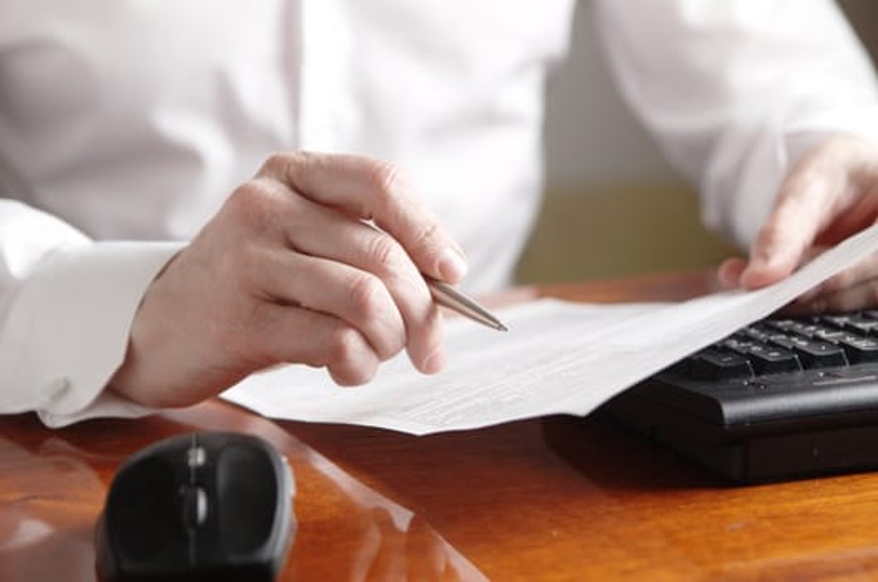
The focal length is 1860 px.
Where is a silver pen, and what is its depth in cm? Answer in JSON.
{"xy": [463, 305], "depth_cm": 68.0}
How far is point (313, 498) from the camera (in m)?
0.659
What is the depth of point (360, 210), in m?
0.707
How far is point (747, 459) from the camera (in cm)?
64.7
